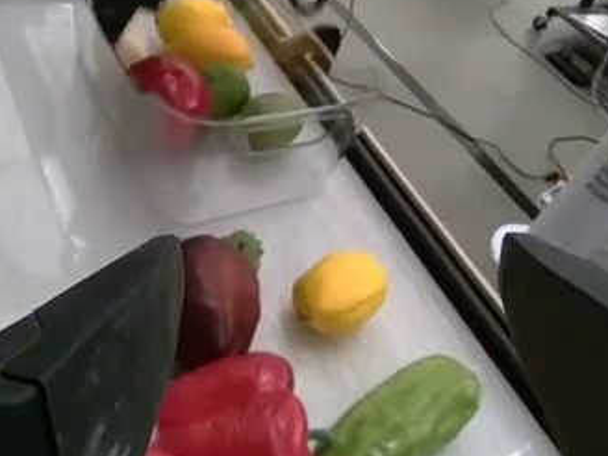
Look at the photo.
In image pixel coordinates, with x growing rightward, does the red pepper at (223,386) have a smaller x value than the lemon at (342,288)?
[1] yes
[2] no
[1]
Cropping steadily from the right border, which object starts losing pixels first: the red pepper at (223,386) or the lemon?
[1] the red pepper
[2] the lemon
[2]
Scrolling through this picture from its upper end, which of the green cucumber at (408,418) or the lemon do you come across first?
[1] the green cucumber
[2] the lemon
[2]
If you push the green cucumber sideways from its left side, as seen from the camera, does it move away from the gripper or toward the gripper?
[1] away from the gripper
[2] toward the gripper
[1]
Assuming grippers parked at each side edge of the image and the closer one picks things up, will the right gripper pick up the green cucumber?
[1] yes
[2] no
[1]
